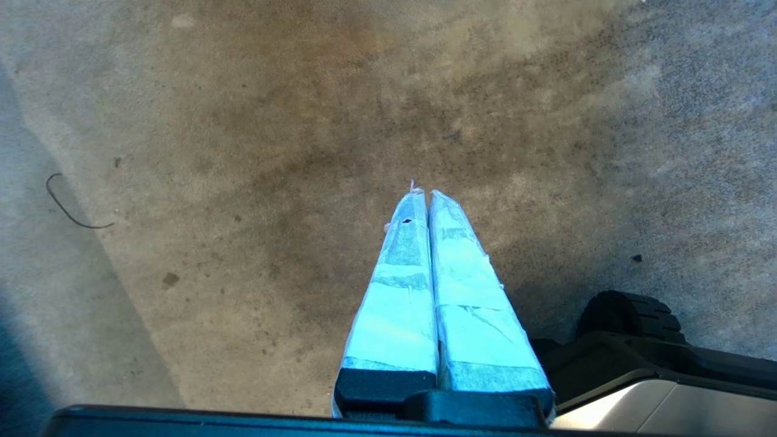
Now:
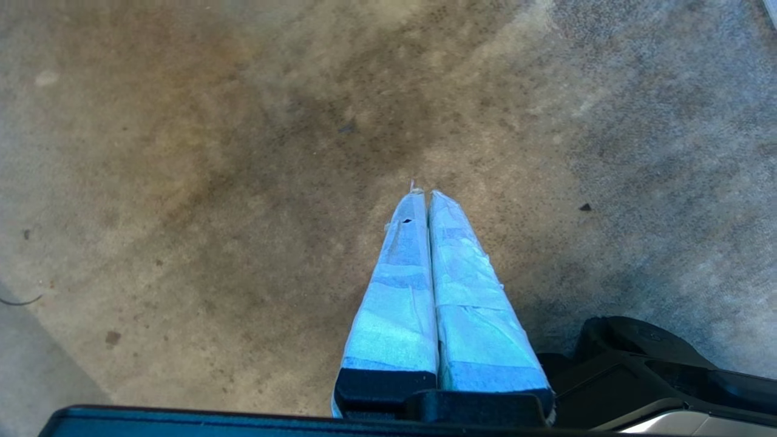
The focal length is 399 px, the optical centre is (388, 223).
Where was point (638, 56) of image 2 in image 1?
[719, 137]
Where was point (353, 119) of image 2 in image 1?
[459, 130]
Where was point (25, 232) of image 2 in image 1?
[117, 159]
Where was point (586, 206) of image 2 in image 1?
[638, 257]
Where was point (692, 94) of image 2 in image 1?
[754, 181]
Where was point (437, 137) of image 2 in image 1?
[529, 165]
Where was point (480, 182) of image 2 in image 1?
[553, 214]
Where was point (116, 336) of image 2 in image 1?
[175, 278]
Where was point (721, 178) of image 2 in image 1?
[758, 259]
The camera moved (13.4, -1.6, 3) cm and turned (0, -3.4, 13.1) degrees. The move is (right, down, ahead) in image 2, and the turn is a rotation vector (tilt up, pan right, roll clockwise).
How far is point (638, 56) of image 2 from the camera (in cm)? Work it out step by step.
In image 1: (719, 137)
Lens distortion: small
Corrected for the turn = (719, 137) rotated by (0, 3.4, -13.1) degrees = (731, 53)
Shift in x = 731 − 638 = 93 px
Pixels from centre = 731 − 388 = 343 px
Depth = (focal length × move right − pixels from centre × move ahead) / shift = (399 × 13.4 − 343 × 3) / 93 = (5346.6 − 1029) / 93 = 4317.6 / 93 = 46.4 cm
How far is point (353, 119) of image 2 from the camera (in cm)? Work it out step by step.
In image 1: (459, 130)
Lens distortion: small
Corrected for the turn = (459, 130) rotated by (0, 3.4, -13.1) degrees = (460, 112)
Shift in x = 460 − 353 = 107 px
Pixels from centre = 460 − 388 = 72 px
Depth = (focal length × move right − pixels from centre × move ahead) / shift = (399 × 13.4 − 72 × 3) / 107 = (5346.6 − 216) / 107 = 5130.6 / 107 = 47.9 cm
